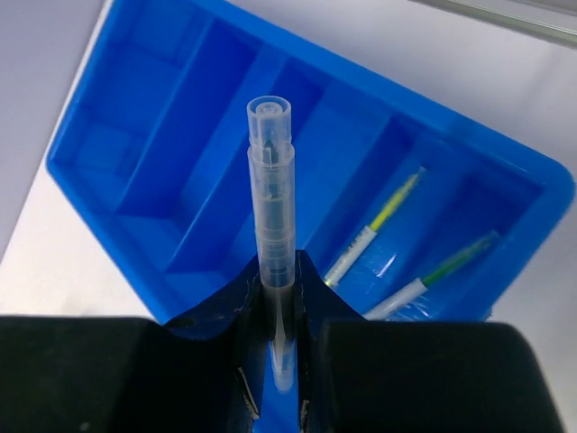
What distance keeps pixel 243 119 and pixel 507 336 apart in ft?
0.99

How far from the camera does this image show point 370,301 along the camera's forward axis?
244mm

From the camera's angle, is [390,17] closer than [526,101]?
No

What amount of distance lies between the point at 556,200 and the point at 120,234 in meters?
0.28

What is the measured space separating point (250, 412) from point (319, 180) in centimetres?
20.8

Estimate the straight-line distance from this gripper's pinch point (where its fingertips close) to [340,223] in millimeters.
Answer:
86

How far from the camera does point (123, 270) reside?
251 mm

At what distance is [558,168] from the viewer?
0.13 m

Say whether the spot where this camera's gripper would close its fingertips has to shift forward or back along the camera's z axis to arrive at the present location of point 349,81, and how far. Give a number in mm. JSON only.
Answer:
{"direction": "forward", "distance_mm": 30}

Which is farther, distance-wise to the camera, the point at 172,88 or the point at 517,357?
the point at 172,88

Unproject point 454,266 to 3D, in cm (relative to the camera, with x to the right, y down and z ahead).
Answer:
(9.5, 3.2, 21.2)

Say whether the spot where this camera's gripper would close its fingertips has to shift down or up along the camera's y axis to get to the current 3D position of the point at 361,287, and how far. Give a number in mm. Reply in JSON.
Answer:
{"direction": "down", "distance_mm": 32}

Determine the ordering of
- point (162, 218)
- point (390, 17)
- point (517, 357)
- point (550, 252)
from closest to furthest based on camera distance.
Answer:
1. point (517, 357)
2. point (550, 252)
3. point (390, 17)
4. point (162, 218)

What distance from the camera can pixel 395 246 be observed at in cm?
23.8

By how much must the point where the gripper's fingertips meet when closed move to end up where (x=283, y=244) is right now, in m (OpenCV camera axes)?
(0.002, -0.010, -0.047)

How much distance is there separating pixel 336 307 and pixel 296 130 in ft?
0.69

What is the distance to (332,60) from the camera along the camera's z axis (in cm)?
18.4

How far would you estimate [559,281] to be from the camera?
0.642ft

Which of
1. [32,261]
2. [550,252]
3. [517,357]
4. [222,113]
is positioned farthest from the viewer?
[32,261]

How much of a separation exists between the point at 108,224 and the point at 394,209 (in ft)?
0.72

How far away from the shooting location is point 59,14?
42.6 centimetres

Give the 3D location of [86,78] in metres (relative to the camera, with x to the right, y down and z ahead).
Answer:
(-0.181, -0.117, 0.301)

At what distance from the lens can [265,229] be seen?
0.324ft

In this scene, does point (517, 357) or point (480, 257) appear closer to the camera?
point (517, 357)

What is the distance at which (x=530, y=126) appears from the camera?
0.688 feet

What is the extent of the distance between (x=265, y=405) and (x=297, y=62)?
20.8cm

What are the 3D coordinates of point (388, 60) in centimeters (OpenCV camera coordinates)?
(6.7, -11.2, 25.7)
